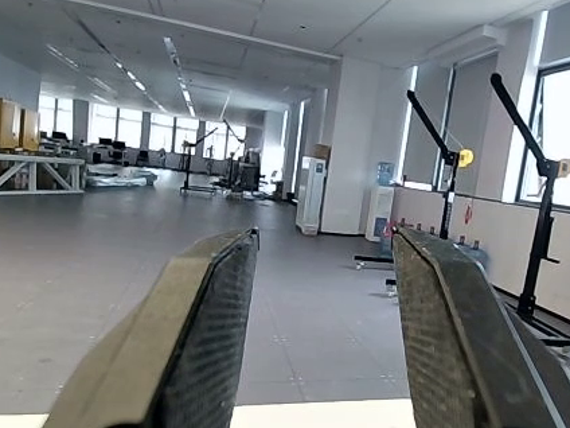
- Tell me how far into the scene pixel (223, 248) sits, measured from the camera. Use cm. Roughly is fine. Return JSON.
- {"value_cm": 8}
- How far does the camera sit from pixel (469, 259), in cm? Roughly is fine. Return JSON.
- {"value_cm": 7}
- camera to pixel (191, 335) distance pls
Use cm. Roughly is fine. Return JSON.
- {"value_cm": 7}
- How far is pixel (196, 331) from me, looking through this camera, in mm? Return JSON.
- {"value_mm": 67}
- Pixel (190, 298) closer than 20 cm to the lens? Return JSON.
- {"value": true}
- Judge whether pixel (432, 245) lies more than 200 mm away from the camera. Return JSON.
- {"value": false}
